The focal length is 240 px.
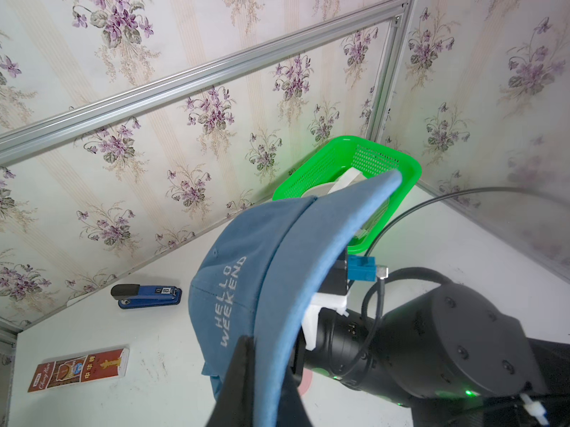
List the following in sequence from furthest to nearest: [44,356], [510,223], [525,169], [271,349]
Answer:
[510,223] > [525,169] > [44,356] > [271,349]

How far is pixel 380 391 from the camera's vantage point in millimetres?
207

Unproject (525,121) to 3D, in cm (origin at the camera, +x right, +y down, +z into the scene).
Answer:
(54.0, -19.6, 60.2)

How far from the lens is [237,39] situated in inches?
19.15

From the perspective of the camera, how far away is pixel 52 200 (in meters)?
0.448

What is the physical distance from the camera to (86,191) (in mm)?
478

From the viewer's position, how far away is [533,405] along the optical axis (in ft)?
0.519

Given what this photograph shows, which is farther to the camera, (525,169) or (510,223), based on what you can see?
(510,223)

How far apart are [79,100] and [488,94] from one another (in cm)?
88.9

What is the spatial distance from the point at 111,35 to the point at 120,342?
573 mm

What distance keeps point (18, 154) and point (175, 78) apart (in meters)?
0.279

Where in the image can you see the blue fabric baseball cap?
[268,251]

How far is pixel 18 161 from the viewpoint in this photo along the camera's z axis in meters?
0.384

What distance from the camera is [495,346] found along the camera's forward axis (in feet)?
0.552

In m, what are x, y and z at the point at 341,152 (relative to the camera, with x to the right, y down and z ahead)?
(0.174, -0.184, 0.790)

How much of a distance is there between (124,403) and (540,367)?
60.2 centimetres

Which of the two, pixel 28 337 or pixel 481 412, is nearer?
pixel 481 412

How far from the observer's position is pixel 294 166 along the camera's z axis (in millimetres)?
803
